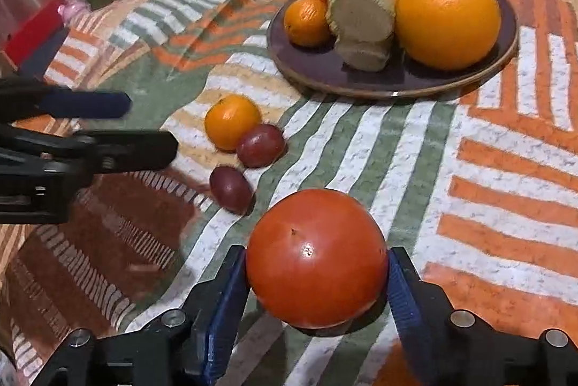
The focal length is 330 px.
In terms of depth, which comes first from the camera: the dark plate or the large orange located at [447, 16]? The large orange is the nearer one.
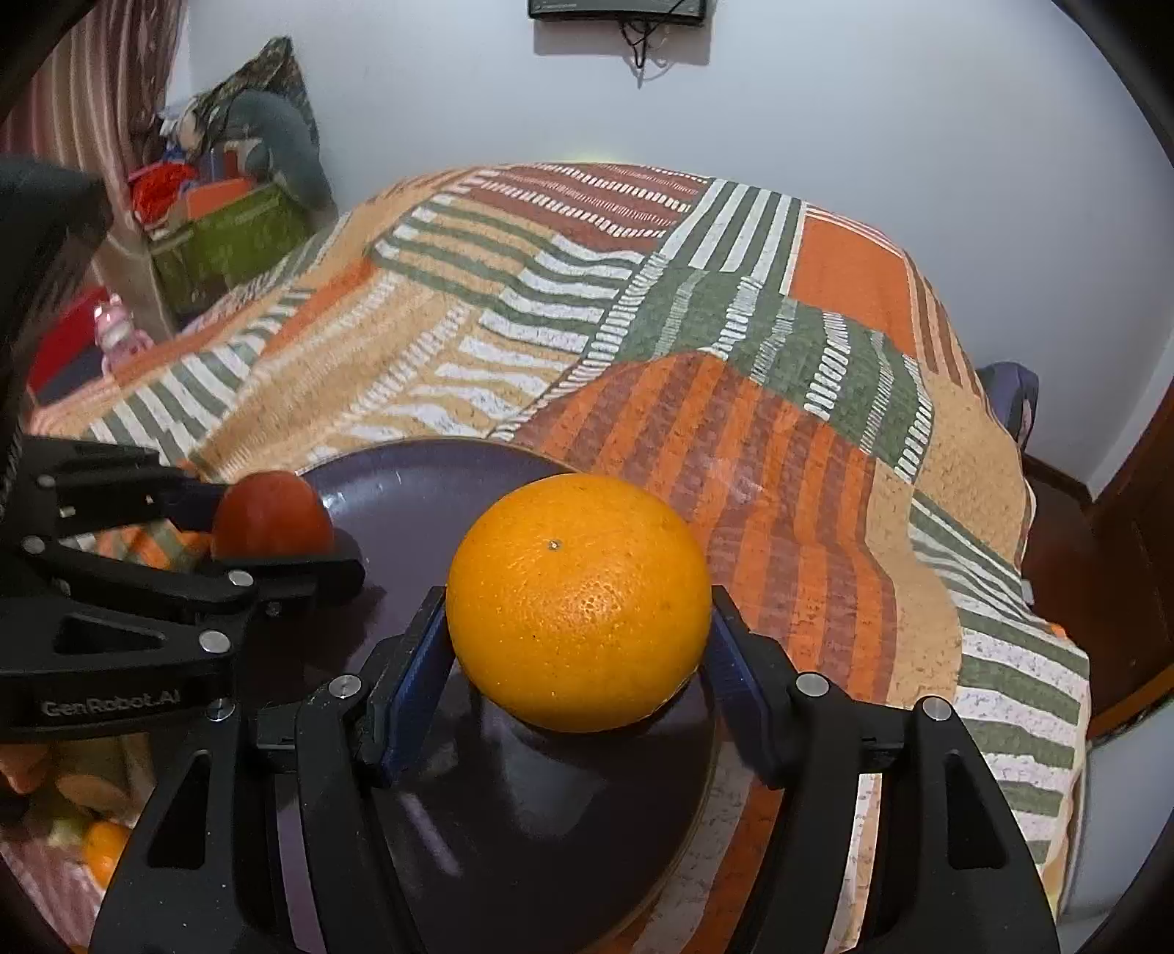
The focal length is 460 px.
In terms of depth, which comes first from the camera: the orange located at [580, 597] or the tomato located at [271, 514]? The orange is the nearer one.
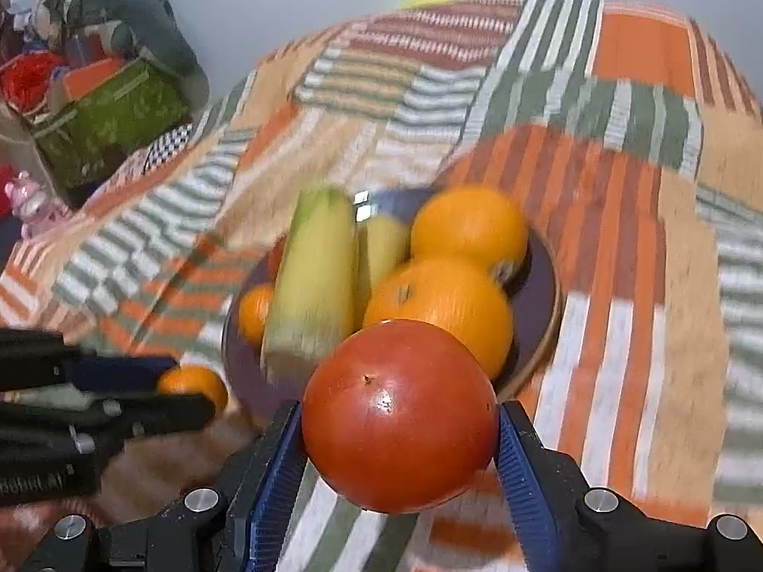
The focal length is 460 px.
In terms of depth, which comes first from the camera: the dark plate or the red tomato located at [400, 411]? The red tomato is the nearer one.
